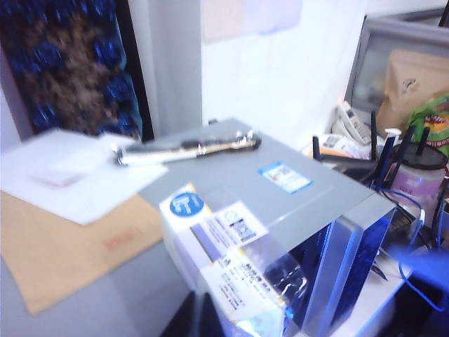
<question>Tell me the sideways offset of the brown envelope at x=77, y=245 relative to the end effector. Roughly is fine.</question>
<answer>left: 14 centimeters</answer>
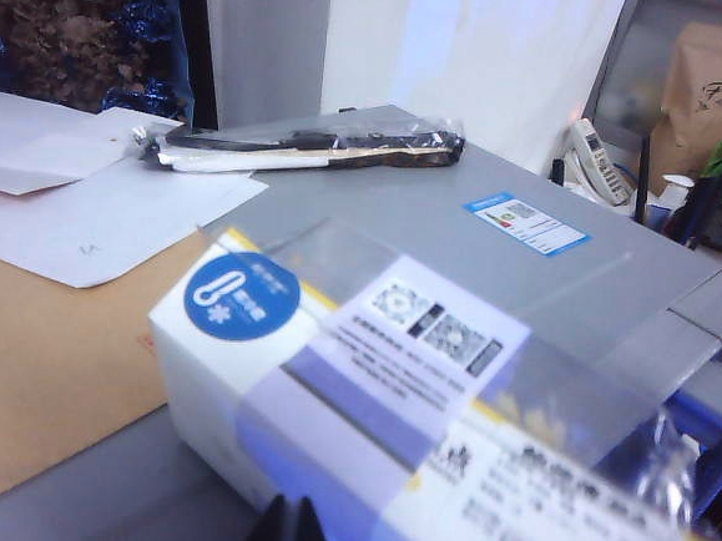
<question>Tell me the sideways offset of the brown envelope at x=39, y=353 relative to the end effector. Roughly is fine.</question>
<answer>left: 10 centimeters</answer>
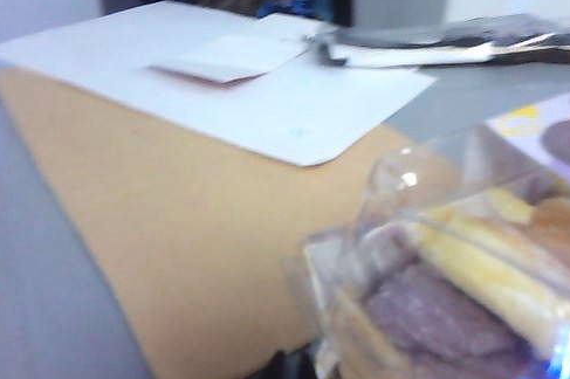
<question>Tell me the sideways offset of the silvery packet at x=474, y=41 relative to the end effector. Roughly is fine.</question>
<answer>right: 9 centimeters</answer>
